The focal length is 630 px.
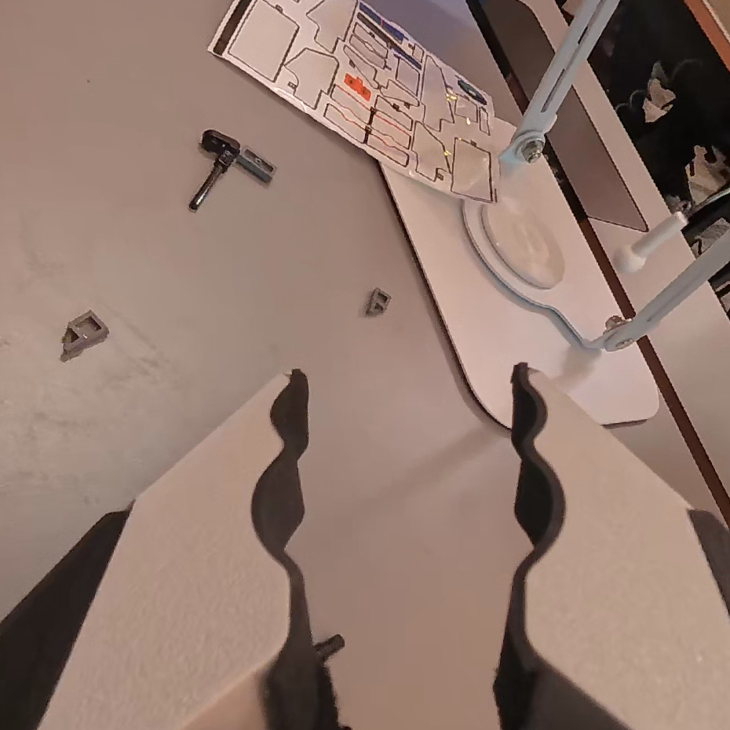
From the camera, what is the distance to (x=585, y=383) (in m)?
0.343

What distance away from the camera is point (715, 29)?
5.149ft

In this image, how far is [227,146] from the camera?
275 millimetres

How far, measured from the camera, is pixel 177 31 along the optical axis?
307 mm

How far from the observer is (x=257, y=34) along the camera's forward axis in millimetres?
333

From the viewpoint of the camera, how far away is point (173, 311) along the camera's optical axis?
22.6 cm

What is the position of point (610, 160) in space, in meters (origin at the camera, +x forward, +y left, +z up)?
(0.545, -0.212, 0.168)

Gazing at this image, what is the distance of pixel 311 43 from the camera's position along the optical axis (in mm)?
359

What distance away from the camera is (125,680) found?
2.61 inches

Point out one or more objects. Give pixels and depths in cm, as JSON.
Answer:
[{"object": "sticker sheet", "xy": [359, 81], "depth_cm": 36.6}]
